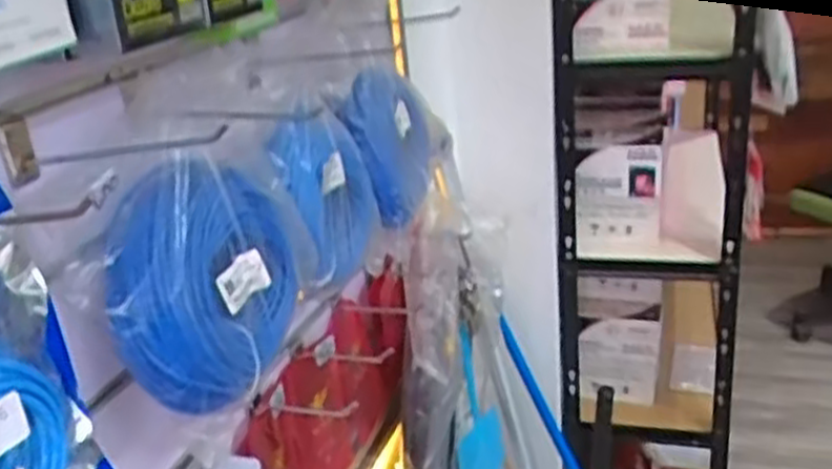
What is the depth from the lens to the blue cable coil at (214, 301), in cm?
60.8
